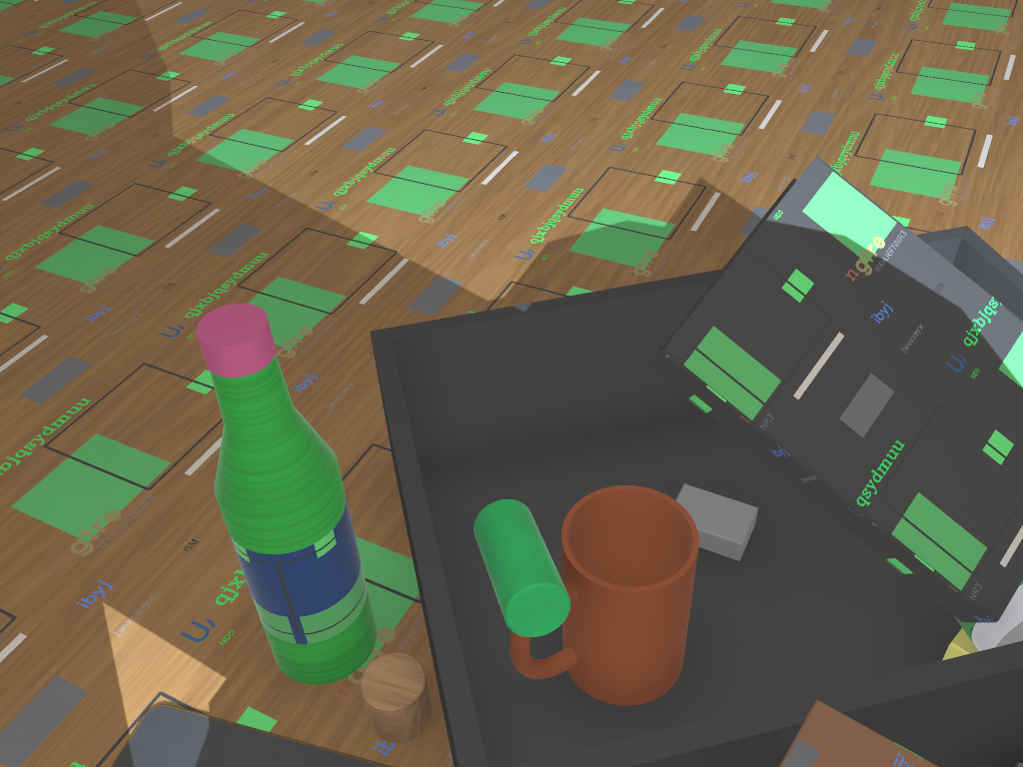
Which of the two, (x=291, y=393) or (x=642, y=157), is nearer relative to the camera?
(x=291, y=393)

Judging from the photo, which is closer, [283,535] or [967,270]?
[283,535]

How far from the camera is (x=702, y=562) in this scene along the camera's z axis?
0.583m

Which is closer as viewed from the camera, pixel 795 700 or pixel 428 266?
pixel 795 700

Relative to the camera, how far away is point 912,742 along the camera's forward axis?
0.414 metres

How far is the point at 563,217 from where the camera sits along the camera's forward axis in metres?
0.894

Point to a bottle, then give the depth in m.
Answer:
(285, 506), 0.443 m

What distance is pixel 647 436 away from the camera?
2.187 feet

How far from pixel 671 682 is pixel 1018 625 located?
173 millimetres

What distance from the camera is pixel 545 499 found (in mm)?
627

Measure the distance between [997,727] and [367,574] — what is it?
1.144ft

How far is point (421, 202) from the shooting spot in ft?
3.036

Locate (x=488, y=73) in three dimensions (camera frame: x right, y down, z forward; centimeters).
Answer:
(-2.8, -37.0, 114.4)

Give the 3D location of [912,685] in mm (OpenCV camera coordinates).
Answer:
(162, 122, 388)

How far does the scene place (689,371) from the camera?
1.487ft

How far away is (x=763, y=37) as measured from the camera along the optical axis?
3.903 ft

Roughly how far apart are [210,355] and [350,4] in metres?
1.077

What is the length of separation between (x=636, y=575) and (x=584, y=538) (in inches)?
2.03

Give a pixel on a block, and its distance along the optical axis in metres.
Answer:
[719,520], 0.585 metres
